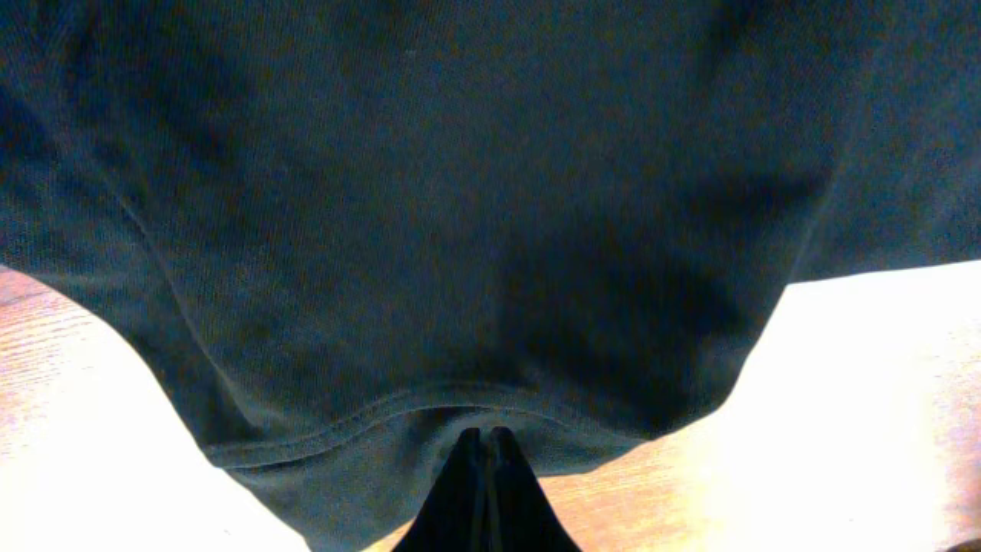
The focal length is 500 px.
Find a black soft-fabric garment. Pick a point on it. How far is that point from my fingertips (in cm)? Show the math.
Where the fingertips would meet: at (486, 453), depth ≈ 9.5 cm
Black soft-fabric garment: at (459, 200), depth ≈ 14.6 cm
Ahead = object depth - fingertip depth = 14.6 - 9.5 = 5.1 cm
Right of the fingertips ≈ -0.9 cm
Down from the fingertips ≈ -5.6 cm
Total distance = √(ahead² + right² + down²) = √(5.1² + (-0.9)² + (-5.6)²) = 7.6 cm
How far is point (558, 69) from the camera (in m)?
0.130
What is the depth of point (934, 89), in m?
0.140
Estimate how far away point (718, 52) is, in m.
0.129
